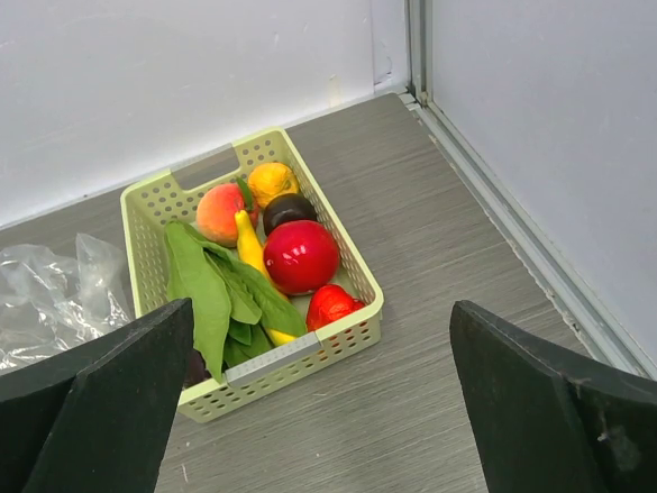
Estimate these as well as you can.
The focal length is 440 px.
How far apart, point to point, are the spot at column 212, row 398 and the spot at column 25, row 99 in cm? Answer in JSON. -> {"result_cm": 47.8}
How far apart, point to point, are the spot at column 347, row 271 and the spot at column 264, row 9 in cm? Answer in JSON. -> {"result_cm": 37.4}
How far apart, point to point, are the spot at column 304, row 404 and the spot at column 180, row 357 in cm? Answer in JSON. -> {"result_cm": 29.4}
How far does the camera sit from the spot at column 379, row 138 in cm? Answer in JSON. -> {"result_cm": 62.8}
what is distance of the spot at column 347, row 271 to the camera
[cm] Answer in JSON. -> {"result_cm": 46.4}
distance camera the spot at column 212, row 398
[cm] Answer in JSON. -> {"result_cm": 37.1}
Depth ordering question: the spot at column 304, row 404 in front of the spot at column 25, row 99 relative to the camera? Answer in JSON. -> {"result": true}
